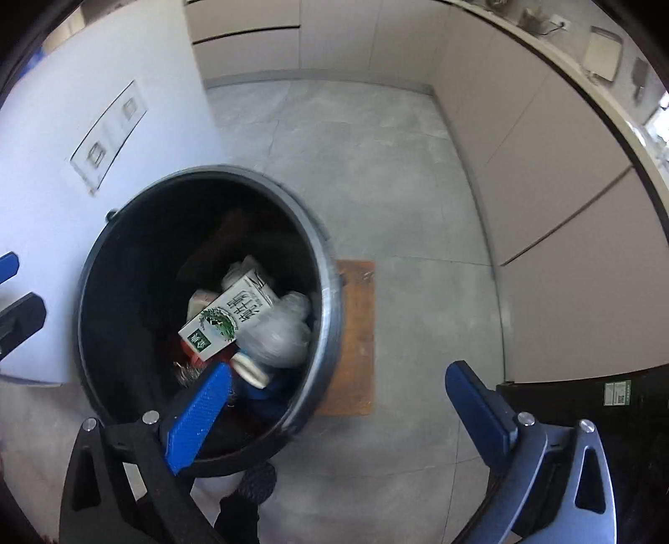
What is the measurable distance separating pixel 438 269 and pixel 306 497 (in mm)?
925

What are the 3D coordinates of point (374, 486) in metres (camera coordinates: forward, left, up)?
(0.650, -0.122, -0.650)

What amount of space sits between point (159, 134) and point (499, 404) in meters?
0.56

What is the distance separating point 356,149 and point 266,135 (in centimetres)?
43.6

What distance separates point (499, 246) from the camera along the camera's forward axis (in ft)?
2.73

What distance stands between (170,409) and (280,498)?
85.6 centimetres

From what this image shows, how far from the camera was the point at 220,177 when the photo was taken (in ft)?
0.58

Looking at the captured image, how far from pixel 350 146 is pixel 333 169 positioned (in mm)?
173

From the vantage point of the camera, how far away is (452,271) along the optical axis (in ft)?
2.92

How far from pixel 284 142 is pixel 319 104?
14.90 inches

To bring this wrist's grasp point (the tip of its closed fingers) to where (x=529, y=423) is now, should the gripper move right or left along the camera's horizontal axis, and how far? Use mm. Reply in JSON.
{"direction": "right", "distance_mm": 61}

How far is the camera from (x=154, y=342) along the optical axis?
0.797 ft

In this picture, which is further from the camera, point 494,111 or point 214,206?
point 494,111

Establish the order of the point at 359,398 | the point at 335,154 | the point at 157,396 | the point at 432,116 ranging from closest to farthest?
the point at 157,396
the point at 359,398
the point at 335,154
the point at 432,116

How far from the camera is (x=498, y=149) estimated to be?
2.424 ft

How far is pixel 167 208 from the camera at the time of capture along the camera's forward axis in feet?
0.63

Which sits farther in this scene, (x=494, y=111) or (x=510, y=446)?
(x=494, y=111)

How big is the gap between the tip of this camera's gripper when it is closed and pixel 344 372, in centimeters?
24.9

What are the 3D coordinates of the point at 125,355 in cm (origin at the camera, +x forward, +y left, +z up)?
(18.7, 21.4, -6.8)

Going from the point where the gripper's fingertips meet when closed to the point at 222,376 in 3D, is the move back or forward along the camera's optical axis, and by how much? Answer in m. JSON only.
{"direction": "back", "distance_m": 0.033}

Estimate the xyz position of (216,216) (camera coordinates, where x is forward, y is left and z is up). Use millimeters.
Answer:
(223, 117, 69)

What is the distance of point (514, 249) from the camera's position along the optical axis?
28.77 inches

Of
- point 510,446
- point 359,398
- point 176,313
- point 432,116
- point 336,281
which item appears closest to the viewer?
point 510,446

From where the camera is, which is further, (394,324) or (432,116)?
(432,116)

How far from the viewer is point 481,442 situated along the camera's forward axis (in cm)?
6.7

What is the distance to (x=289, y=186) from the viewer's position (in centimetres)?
94.7

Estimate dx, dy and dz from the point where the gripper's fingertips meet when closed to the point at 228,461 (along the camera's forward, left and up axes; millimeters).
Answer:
(-11, 66, -68)
